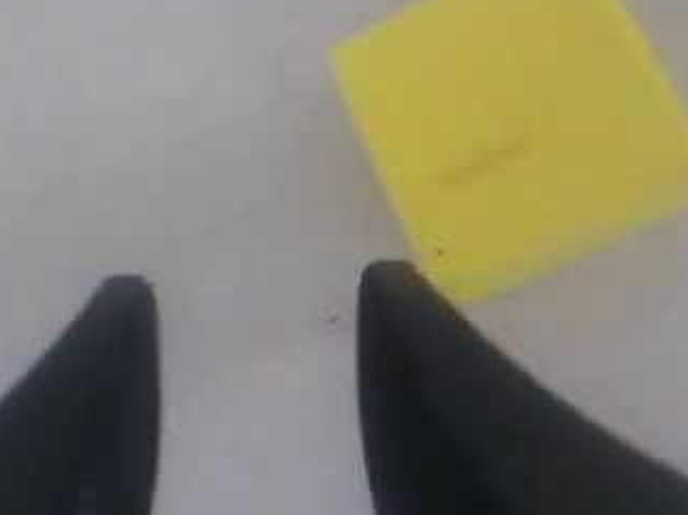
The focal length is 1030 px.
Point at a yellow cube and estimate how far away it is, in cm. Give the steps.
Position in the image: (522, 120)
Edges: (387, 190), (650, 52)
Apparent span = √((650 − 387)² + (190 − 52)²) = 297 px
Real span ≈ 6.3 cm
Distance from the camera = focal length × real span ÷ apparent span = 1030 × 6.3 ÷ 297 = 21.8 cm
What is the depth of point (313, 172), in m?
0.30
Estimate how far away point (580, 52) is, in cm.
22.5
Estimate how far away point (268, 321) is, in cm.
29.0
